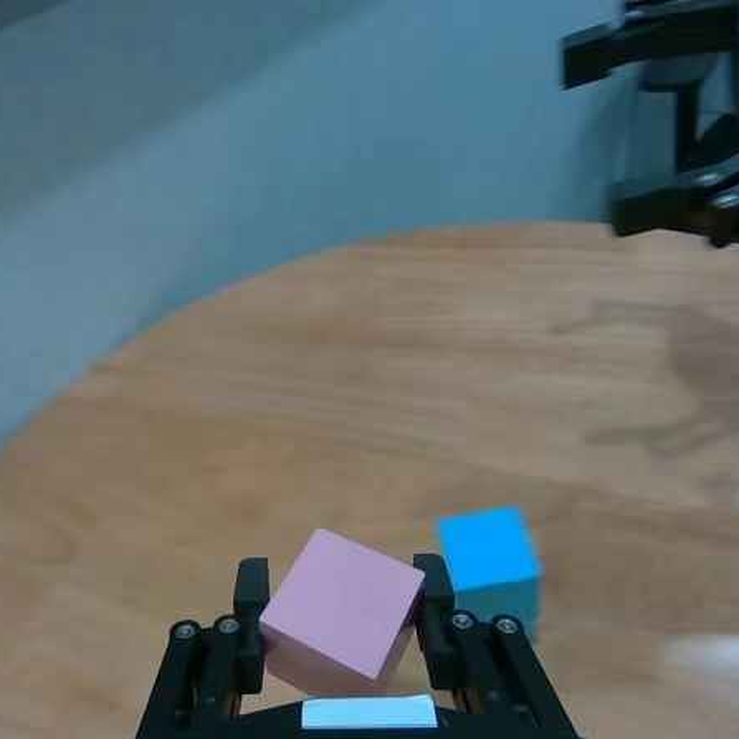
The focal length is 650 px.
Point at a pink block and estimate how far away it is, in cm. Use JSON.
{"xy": [341, 610], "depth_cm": 15.0}
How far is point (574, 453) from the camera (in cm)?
32.0
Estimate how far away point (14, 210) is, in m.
0.401
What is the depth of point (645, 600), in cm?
26.2
